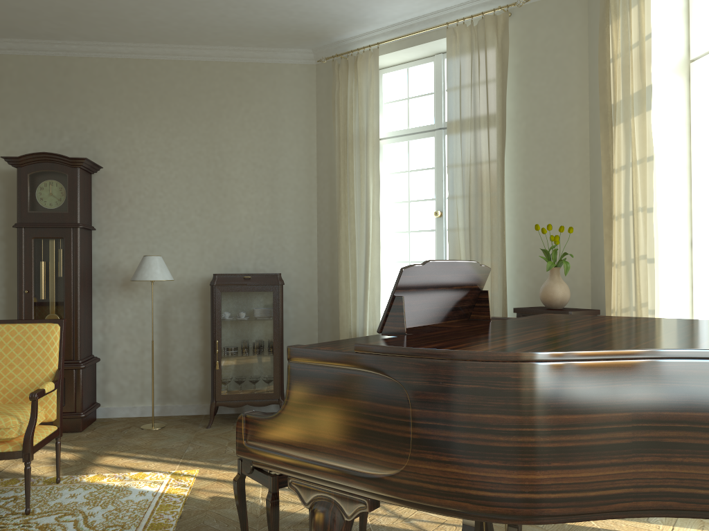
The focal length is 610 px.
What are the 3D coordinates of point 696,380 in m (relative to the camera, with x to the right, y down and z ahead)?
(0.91, 0.31, 1.63)

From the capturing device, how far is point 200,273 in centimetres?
604

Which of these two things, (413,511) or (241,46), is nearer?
(413,511)

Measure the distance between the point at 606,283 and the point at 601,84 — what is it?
129cm

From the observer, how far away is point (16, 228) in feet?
19.2

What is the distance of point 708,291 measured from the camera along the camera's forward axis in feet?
12.3

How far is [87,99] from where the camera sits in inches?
234

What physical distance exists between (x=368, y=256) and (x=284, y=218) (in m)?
1.15

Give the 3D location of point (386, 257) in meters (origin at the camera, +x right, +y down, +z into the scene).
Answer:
(0.32, -0.08, 6.05)

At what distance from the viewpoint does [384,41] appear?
5.45 metres

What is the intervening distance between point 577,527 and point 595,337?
189 centimetres

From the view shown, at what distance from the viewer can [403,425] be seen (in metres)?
1.71

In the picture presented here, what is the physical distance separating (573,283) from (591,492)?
10.5 ft

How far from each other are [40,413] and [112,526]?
0.97 metres

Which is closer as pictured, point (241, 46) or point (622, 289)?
point (622, 289)

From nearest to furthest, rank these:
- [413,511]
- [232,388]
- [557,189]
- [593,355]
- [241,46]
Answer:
1. [593,355]
2. [413,511]
3. [557,189]
4. [232,388]
5. [241,46]

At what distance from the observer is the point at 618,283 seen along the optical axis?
3.77 m

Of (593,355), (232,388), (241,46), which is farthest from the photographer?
(241,46)

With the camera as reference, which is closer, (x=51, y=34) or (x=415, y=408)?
(x=415, y=408)

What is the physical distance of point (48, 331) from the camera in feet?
13.4

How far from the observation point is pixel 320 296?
6.15 metres

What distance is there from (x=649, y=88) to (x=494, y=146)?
56.8 inches

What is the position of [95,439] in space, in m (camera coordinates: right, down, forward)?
(-2.17, 1.46, 5.15)
